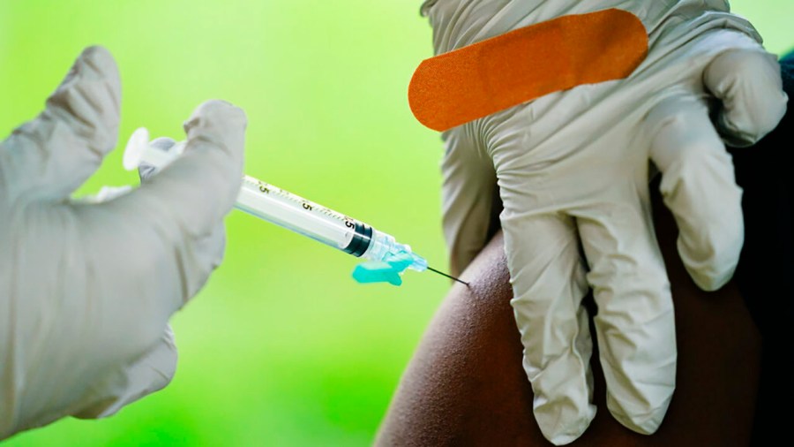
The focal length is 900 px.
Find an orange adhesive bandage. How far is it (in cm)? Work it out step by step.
Location: (525, 65)
Edges: (408, 101), (645, 30)
Span in the image = sqrt((645 - 408)**2 + (101 - 30)**2) = 247 px
Actual span ~ 7.3 cm
Depth = focal length * actual span / span in the image = 900 * 7.3 / 247 = 26.6 cm
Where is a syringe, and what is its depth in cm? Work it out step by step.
Location: (295, 212)
Edges: (129, 143), (465, 284)
Span in the image = sqrt((465 - 129)**2 + (284 - 143)**2) = 364 px
Actual span ~ 11.5 cm
Depth = focal length * actual span / span in the image = 900 * 11.5 / 364 = 28.4 cm
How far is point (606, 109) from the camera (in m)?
0.256
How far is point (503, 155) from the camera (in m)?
0.278
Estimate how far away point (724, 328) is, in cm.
24.4
